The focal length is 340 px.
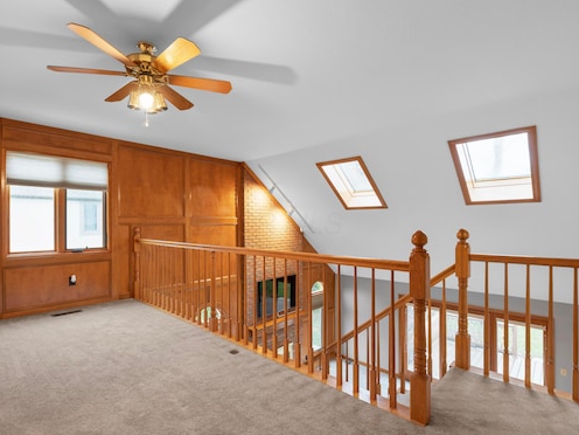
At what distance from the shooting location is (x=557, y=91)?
3107mm

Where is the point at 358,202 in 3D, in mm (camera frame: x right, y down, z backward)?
(1177, -247, -5920)

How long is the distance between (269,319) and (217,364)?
4646 mm

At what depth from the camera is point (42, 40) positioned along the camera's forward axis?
2.20 meters

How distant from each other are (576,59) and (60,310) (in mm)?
5550

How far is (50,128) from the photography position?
13.1ft

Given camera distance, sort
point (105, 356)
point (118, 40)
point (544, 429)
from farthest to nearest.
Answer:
point (105, 356)
point (118, 40)
point (544, 429)

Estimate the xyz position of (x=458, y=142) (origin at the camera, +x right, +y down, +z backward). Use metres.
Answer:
(1.92, -0.86, -4.02)

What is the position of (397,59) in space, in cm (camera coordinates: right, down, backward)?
(78, -116, -255)

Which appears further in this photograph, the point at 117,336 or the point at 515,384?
the point at 117,336

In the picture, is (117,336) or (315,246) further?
(315,246)

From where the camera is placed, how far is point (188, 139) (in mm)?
4727

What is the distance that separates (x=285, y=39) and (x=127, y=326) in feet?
10.0

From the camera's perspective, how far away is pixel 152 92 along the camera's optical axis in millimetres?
2288

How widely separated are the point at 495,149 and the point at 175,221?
4.53 meters

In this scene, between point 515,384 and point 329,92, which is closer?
point 515,384

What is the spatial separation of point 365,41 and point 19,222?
424 cm

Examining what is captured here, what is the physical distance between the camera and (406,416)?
191 cm

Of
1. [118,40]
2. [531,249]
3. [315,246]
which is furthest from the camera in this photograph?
[315,246]

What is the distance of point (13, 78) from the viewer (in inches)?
108

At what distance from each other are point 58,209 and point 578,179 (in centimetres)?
601

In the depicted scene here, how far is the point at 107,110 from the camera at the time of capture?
3.53m

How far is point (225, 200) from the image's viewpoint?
611cm
